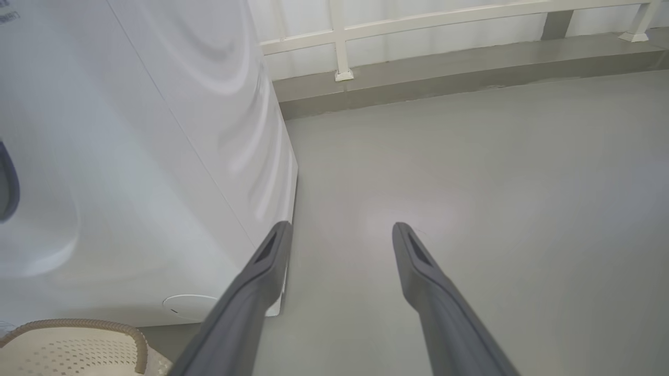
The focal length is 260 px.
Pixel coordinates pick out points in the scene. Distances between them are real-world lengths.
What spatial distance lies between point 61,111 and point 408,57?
47.21 inches

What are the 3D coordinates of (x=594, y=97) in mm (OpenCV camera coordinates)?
(875, -380, 816)

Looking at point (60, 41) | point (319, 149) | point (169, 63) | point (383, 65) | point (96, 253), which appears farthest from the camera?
point (383, 65)

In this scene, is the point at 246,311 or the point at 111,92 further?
the point at 111,92

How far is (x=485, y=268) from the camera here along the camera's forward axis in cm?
47.1

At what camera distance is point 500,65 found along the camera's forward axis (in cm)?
90.3

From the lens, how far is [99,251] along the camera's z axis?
28.9cm

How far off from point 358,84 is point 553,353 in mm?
956

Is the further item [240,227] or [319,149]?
[319,149]

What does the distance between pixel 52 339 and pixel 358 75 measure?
3.744 ft

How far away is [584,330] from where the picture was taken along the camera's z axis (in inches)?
14.58

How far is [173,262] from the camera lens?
307 millimetres

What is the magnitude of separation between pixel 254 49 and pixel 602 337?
0.775 metres

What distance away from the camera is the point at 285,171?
620 millimetres

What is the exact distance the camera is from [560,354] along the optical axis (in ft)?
1.172

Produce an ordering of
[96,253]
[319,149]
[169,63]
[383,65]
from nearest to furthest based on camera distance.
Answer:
[169,63], [96,253], [319,149], [383,65]

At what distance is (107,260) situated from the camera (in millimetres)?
302

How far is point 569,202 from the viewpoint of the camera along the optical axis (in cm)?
54.2

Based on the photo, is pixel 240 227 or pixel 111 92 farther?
pixel 240 227

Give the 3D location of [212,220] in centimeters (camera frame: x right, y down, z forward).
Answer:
(-13.4, 1.1, 27.9)

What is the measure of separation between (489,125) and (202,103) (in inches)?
32.72

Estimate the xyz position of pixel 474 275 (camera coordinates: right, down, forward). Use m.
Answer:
(0.256, 0.121, 0.464)

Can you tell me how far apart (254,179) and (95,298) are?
0.297m
